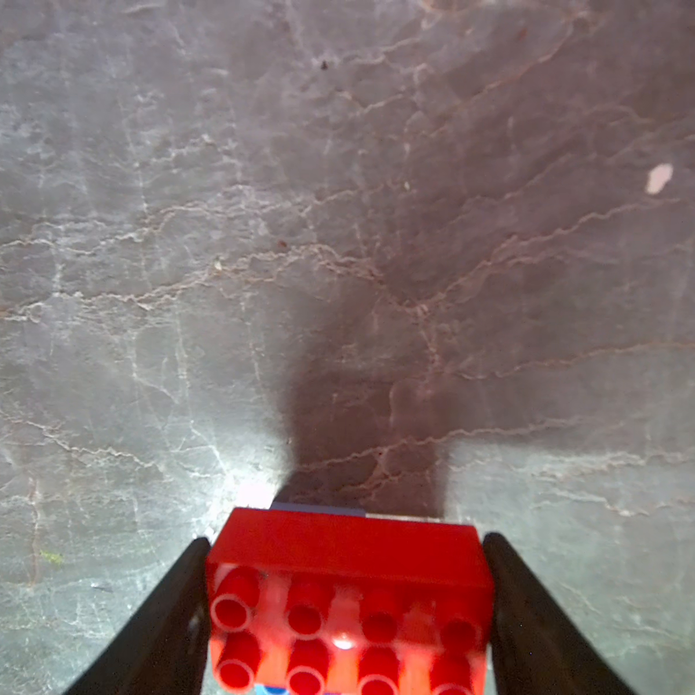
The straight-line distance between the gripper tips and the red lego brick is 1.3cm.
